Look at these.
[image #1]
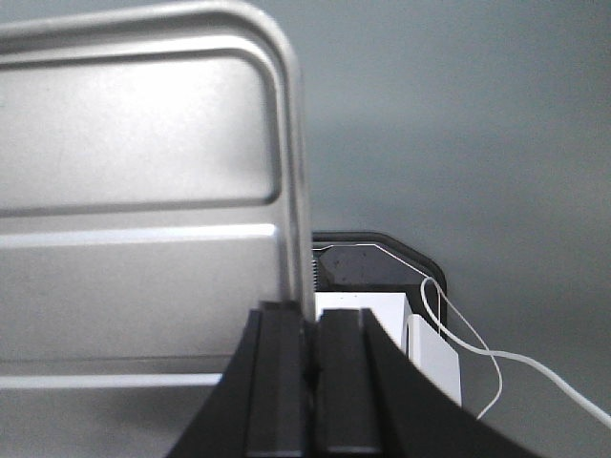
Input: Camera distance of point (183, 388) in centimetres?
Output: Approximately 14.5 cm.
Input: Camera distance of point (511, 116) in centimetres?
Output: It's about 104.2 cm away.
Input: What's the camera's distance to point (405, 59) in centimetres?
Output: 90.3 cm.
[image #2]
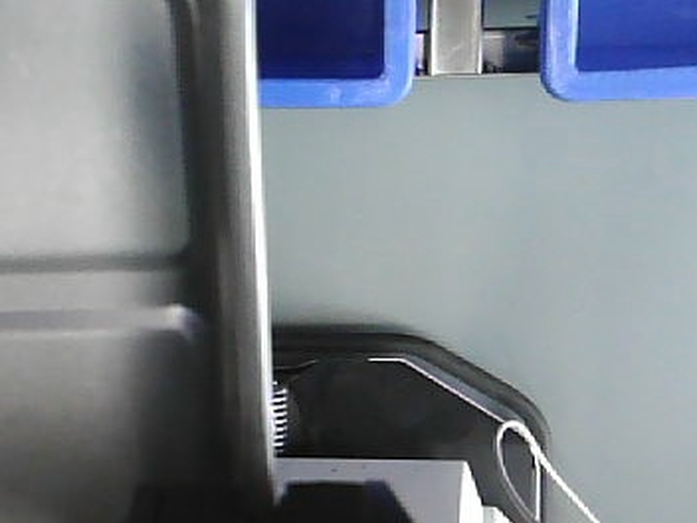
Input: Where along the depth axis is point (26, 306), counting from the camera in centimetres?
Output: About 12.9 cm.
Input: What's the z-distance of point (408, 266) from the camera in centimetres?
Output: Roughly 102.2 cm.
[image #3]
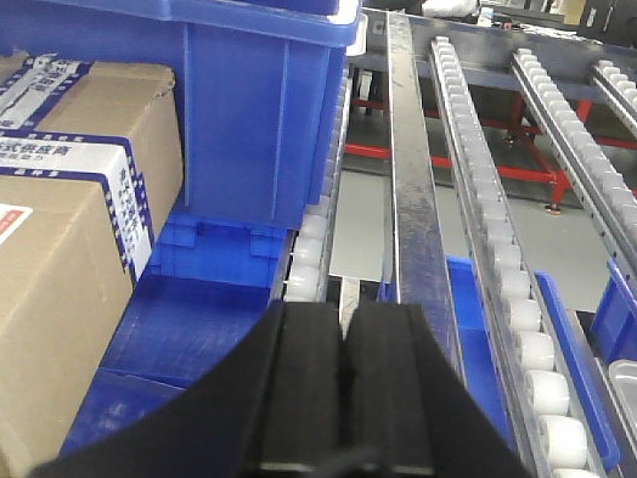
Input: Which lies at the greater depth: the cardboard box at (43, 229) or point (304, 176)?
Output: The farther one is point (304, 176).
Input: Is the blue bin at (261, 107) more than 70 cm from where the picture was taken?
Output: No
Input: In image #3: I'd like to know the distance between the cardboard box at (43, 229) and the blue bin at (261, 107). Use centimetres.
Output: About 18.4 cm.
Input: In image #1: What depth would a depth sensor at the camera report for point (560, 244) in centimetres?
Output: It's about 91.4 cm away.
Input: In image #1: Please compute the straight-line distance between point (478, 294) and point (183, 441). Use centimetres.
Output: Just about 111.0 cm.
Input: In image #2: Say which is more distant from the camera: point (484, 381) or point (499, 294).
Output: I'd go with point (484, 381).
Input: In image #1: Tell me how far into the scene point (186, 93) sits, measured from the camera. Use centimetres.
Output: Close to 12.8 cm.
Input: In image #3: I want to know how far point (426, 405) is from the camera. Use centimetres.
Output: I'd say 8.5 cm.
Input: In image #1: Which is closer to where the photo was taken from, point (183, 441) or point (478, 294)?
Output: Point (183, 441) is nearer.
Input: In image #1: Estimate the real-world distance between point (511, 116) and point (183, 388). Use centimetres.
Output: Looks like 105.4 cm.
